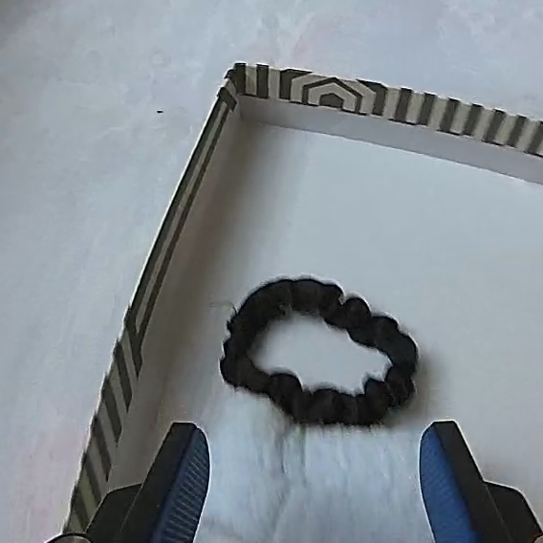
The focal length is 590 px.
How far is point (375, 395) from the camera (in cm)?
19.6
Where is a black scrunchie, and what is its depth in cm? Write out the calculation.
Location: (280, 297)
Opposite edges: (239, 309), (404, 403)
Size in pixels = sqrt((404 - 239)^2 + (403 - 309)^2) = 190 px
Real size: about 6.7 cm
Distance from the camera = focal length * real size / size in pixels = 590 * 6.7 / 190 = 20.8 cm
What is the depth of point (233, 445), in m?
0.164
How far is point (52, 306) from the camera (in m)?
0.217
